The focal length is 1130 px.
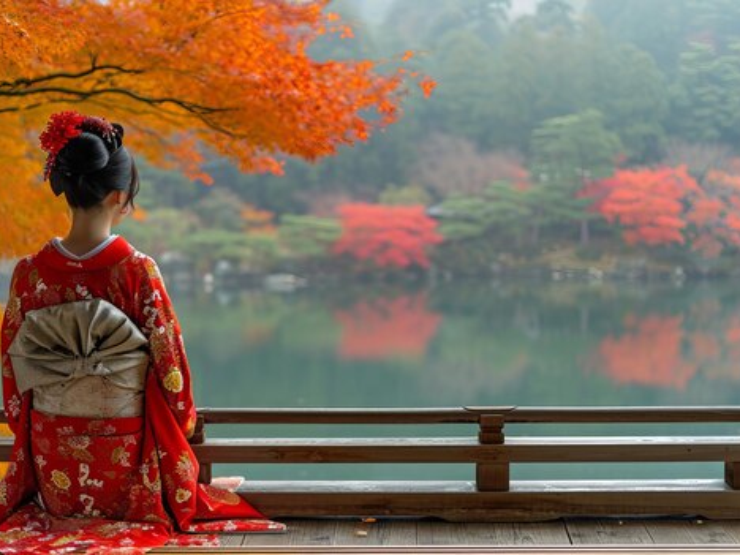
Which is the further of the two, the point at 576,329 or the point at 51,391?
the point at 576,329

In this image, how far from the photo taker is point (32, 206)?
7.20 meters

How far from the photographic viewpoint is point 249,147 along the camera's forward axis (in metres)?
7.48

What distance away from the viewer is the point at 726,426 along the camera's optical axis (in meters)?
12.3

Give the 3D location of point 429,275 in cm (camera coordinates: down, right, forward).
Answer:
(-2, 78, 1486)

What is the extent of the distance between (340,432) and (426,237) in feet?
9.53

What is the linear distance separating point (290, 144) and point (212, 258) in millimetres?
7649

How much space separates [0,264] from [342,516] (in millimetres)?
11438

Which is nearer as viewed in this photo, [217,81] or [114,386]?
[114,386]

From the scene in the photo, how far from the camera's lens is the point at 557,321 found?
574 inches

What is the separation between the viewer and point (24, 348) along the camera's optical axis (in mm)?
3318

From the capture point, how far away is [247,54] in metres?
7.14

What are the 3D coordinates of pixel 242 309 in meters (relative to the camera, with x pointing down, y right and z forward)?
(0.41, -1.66, 14.66)

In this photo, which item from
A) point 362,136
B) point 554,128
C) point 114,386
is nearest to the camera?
point 114,386

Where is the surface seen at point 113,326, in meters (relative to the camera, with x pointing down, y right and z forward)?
(0.14, -0.76, 3.29)

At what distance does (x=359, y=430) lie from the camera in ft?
42.7

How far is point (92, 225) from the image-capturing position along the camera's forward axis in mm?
3391

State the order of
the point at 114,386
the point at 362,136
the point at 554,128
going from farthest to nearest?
1. the point at 554,128
2. the point at 362,136
3. the point at 114,386

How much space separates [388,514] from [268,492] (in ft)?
1.29

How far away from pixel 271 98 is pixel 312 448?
3.77 m

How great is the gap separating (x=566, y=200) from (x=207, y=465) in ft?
35.9

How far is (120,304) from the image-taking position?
3.37 meters

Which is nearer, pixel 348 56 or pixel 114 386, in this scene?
pixel 114 386
